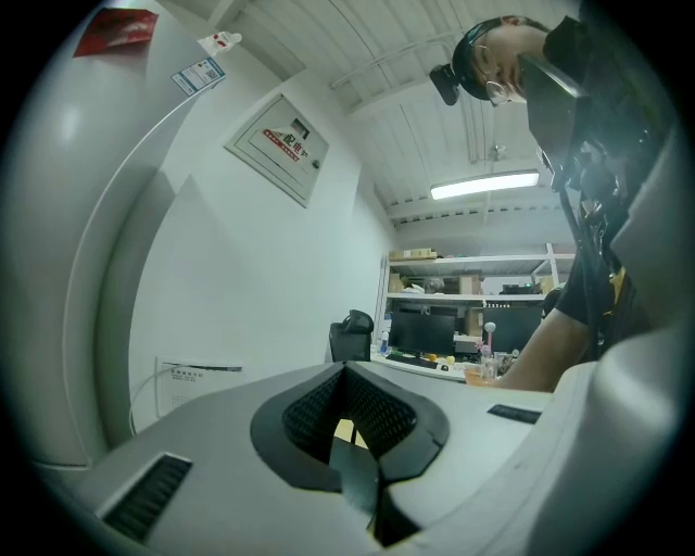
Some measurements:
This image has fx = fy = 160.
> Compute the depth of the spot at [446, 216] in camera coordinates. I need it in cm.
I'd say 241.3 centimeters.
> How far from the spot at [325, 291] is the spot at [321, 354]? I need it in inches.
Roughly 14.6 inches in a straight line.
